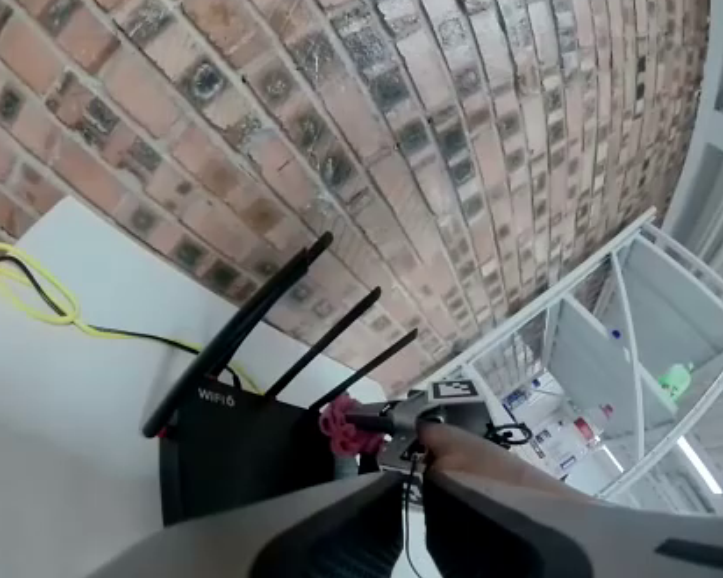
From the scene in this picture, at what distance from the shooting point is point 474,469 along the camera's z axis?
0.18m

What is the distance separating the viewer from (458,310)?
28.20 inches

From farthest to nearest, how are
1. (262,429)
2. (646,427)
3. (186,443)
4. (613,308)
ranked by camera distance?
(613,308)
(646,427)
(262,429)
(186,443)

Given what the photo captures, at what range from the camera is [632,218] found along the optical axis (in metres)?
0.76

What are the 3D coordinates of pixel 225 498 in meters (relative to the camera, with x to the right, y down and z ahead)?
(-0.119, 0.160, 0.169)

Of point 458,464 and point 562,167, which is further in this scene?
point 562,167

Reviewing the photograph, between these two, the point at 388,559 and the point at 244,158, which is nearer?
the point at 388,559

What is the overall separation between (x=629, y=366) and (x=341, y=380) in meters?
0.86

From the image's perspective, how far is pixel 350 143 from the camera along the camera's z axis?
0.38m

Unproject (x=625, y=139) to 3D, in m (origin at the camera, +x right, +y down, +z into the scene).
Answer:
(0.714, -0.478, 0.497)

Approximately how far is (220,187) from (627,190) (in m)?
1.15

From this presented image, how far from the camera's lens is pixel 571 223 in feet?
2.13

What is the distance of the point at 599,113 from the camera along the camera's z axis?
0.43 m

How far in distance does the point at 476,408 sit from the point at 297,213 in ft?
1.22

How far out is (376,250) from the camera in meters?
0.51

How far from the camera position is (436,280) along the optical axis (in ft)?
2.00

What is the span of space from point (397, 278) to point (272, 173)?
31.4cm

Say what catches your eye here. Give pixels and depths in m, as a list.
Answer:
- cloth (343, 427): 0.312 m
- router (237, 454): 0.213 m
